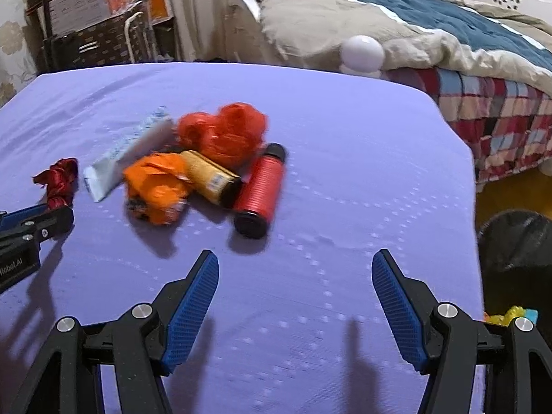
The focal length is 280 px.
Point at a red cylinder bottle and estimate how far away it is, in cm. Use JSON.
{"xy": [259, 186], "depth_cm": 16.7}
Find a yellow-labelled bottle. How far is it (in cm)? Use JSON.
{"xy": [208, 173], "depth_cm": 17.2}
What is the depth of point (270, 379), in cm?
10.7
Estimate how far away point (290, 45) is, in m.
0.446
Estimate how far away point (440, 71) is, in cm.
44.4
